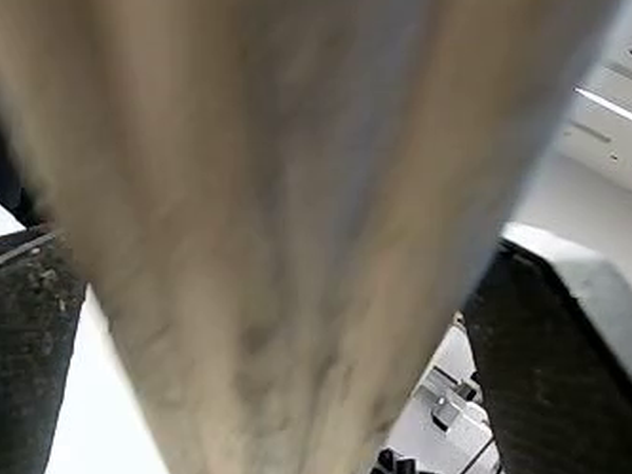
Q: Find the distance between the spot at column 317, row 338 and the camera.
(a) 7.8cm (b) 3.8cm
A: a
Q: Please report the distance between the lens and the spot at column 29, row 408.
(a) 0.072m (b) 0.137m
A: a
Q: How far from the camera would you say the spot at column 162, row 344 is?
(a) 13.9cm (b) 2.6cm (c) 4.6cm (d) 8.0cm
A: d
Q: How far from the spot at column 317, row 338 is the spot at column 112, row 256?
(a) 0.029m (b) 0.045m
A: a
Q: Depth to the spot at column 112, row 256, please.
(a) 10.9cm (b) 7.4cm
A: b
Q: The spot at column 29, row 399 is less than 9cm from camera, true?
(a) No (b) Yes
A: b
